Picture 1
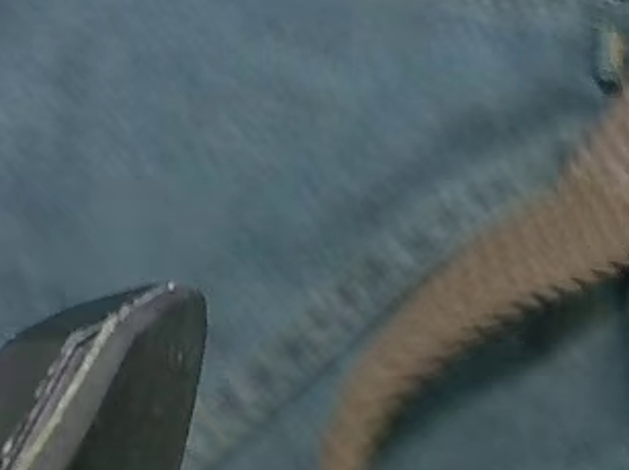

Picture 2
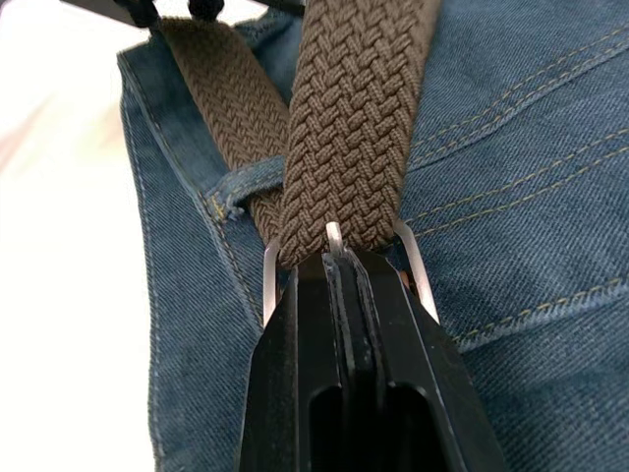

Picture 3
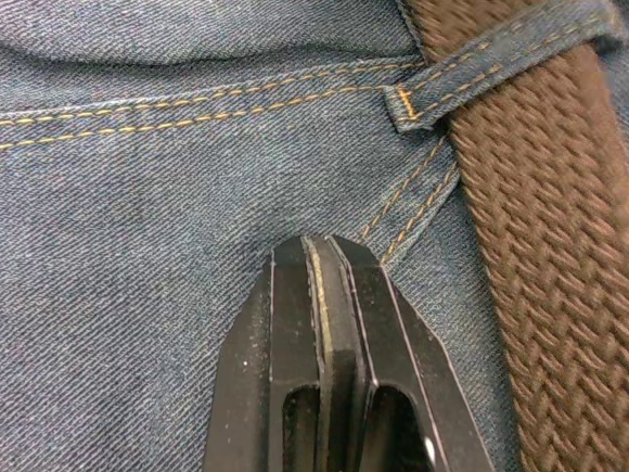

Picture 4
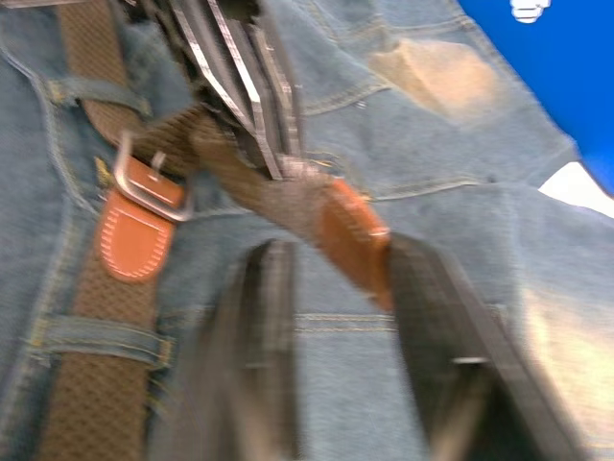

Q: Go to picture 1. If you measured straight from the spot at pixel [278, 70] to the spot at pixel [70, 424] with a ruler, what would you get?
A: Approx. 0.148m
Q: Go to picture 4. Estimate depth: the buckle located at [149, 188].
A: Approx. 0.182m
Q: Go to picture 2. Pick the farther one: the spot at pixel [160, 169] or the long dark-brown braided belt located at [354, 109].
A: The spot at pixel [160, 169]
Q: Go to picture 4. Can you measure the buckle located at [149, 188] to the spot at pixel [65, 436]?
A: Approx. 0.106m
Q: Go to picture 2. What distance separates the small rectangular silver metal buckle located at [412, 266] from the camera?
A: Approx. 0.091m
